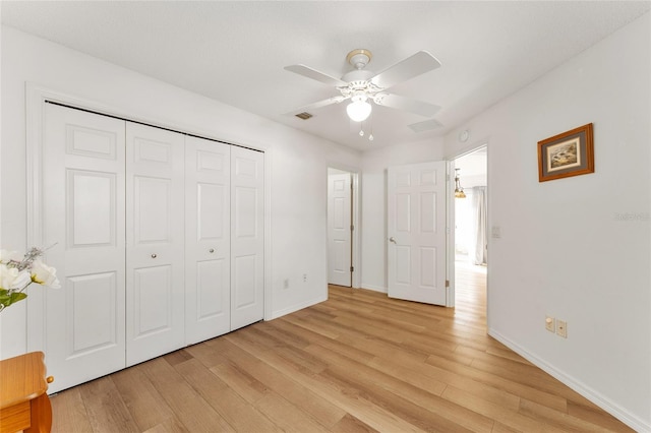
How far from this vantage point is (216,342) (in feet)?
8.68

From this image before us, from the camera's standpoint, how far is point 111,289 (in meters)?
2.09

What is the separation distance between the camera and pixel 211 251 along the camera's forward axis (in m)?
2.70

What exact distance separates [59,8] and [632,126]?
354cm

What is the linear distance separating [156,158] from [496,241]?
3.46 meters

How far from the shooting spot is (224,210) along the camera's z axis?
2801 millimetres

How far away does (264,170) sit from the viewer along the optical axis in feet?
10.4

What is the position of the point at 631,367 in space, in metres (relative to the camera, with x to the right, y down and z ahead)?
(1.86, 0.92, 1.60)

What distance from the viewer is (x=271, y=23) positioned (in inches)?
64.7

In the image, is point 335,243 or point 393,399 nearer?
point 393,399

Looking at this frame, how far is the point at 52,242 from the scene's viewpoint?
1.84 meters

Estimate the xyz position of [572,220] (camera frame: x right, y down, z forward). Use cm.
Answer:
(186, 3, 198)

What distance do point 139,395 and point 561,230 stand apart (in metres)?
3.37

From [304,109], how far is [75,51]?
1718 mm

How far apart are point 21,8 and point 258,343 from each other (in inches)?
116

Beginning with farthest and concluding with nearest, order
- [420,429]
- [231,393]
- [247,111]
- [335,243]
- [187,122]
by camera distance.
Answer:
1. [335,243]
2. [247,111]
3. [187,122]
4. [231,393]
5. [420,429]

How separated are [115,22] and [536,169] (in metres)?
3.35

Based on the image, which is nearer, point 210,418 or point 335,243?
point 210,418

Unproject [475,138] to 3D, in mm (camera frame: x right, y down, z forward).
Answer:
(1784, -925, 3119)

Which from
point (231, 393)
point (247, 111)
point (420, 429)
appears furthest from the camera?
point (247, 111)

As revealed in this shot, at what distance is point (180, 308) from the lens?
97.7 inches

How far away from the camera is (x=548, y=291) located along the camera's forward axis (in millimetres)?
2180

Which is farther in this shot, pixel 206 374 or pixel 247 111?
pixel 247 111
